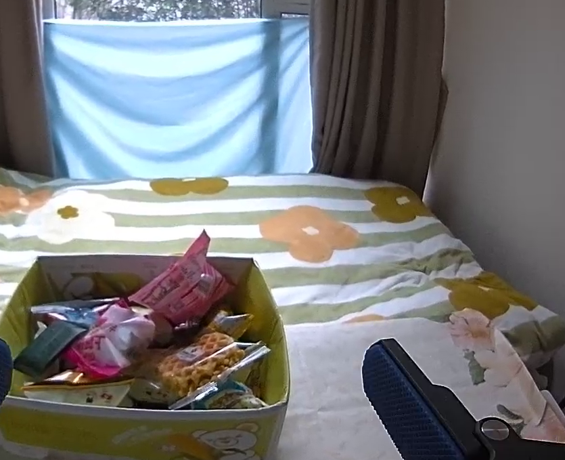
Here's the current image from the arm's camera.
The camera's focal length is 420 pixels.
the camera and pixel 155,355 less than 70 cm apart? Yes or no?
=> Yes.
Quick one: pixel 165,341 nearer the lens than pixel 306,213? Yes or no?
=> Yes.
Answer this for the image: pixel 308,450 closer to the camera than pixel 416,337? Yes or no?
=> Yes.
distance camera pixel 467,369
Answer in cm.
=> 57.0
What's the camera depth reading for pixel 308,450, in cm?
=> 44.3
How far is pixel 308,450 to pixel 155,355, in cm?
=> 21.3
